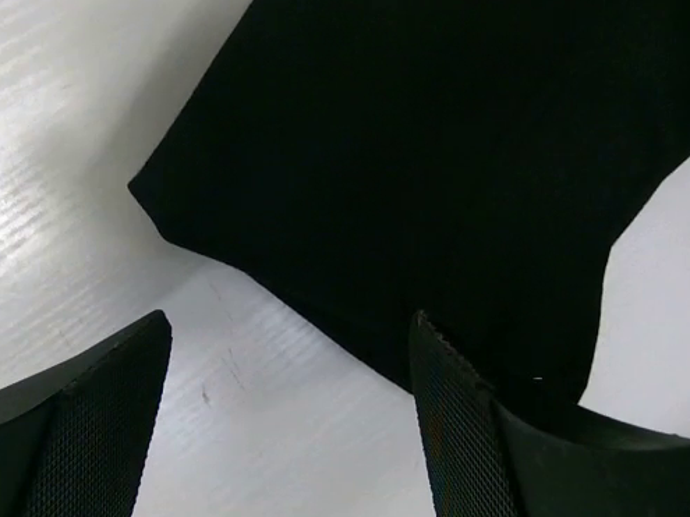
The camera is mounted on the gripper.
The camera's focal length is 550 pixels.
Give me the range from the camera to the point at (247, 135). 0.181 m
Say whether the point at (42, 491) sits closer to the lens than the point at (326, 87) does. Yes
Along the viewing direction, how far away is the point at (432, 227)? 0.216 m
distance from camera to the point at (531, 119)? 0.218 m
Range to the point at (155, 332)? 0.132 m
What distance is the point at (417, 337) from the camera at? 0.137 m
